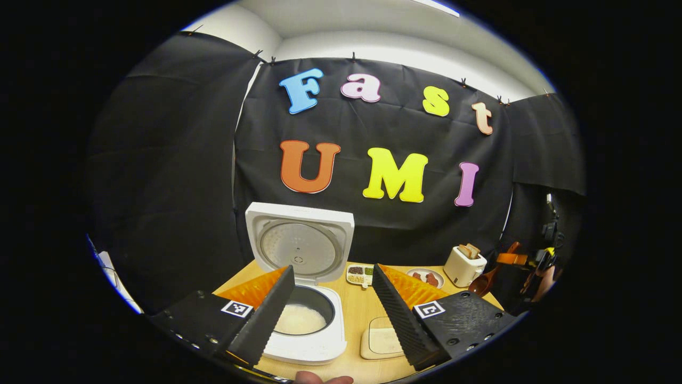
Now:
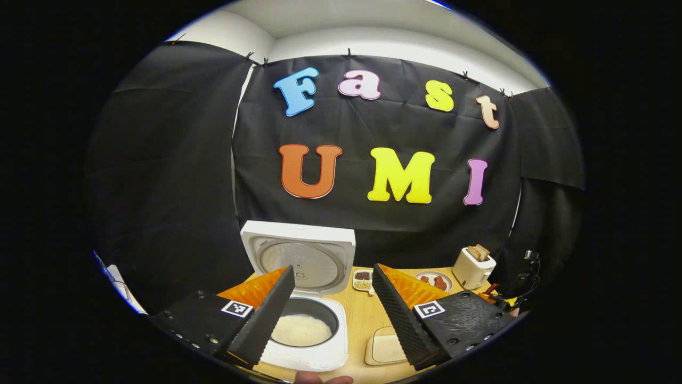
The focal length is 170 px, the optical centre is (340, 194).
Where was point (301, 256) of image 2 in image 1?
[302, 238]
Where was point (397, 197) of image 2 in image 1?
[391, 195]
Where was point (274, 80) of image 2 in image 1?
[279, 79]
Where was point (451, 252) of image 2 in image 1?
[442, 251]
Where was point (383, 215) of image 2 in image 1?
[376, 212]
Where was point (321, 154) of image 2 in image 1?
[320, 151]
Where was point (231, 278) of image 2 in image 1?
[224, 271]
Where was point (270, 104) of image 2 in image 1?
[274, 101]
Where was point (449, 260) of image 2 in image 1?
[440, 258]
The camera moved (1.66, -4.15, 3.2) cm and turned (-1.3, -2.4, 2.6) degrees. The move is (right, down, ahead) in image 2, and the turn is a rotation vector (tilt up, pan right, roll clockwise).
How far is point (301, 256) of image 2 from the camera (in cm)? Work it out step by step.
Same point in image 1: (302, 238)
Lens distortion: too large to triangulate
Depth by eye ≈ 31.8 cm
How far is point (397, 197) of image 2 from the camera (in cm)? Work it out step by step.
Same point in image 1: (391, 195)
Lens distortion: small
With the camera's turn undone = (391, 195) rotated by (1.3, 2.4, -2.6) degrees = (399, 189)
Parallax in y = 189 - 197 = -8 px, too small to triangulate
Depth by eye ≈ 80.1 cm
